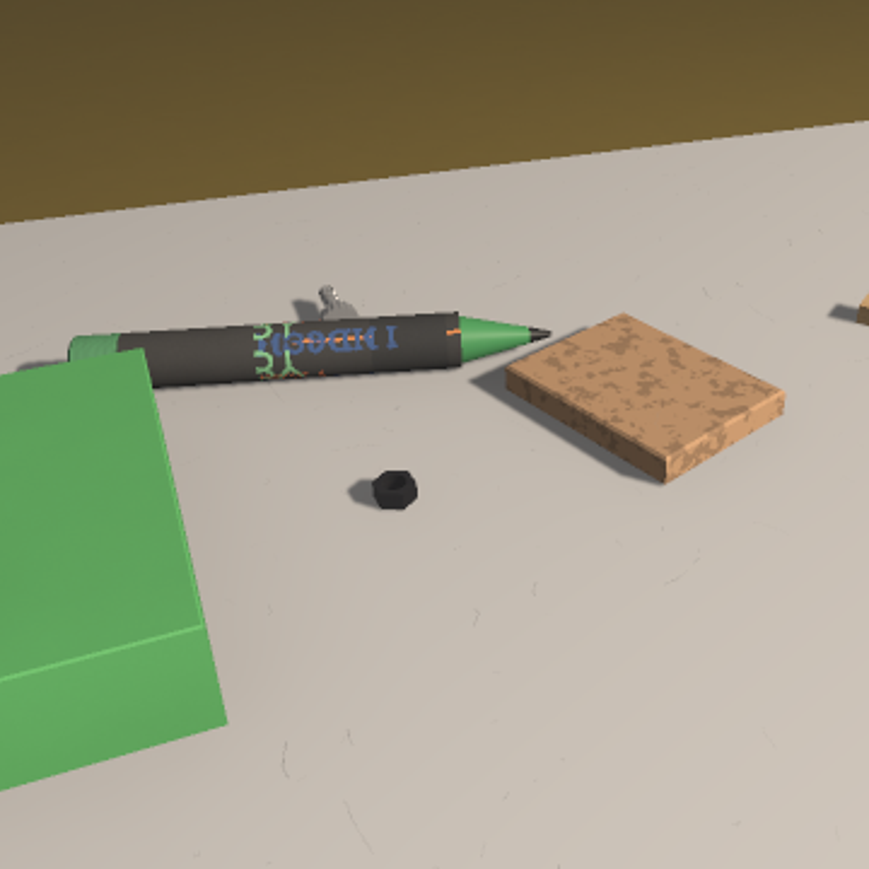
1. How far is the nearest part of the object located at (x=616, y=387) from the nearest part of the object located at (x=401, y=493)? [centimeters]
4.7
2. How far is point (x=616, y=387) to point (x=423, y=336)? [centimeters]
5.8
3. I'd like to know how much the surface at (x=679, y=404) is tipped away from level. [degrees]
0
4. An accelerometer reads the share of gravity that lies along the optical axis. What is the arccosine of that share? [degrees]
56
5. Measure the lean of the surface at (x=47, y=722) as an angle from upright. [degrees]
0
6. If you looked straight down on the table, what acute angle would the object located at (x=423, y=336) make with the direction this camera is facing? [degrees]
90
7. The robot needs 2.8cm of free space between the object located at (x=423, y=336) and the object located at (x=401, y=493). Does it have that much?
yes
